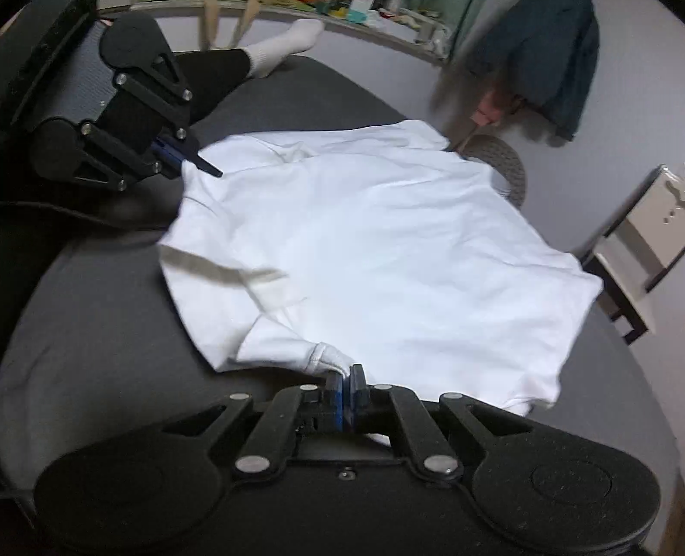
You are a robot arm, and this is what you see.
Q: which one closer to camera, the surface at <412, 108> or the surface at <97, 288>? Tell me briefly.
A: Pretty sure it's the surface at <97, 288>.
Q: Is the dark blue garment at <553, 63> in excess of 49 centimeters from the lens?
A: Yes.
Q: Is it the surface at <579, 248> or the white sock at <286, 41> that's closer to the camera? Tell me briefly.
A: That's the white sock at <286, 41>.
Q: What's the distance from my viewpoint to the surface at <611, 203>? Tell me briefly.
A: 110.2 centimeters from the camera.
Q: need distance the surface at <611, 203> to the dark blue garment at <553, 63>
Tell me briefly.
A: I'd say 69.2 centimeters.
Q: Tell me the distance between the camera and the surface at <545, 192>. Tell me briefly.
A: The surface at <545, 192> sits about 136.7 centimeters away.
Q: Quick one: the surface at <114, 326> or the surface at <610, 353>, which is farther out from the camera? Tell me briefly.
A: The surface at <610, 353> sits farther back.
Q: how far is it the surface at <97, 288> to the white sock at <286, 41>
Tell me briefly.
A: Looks like 62.4 centimeters.
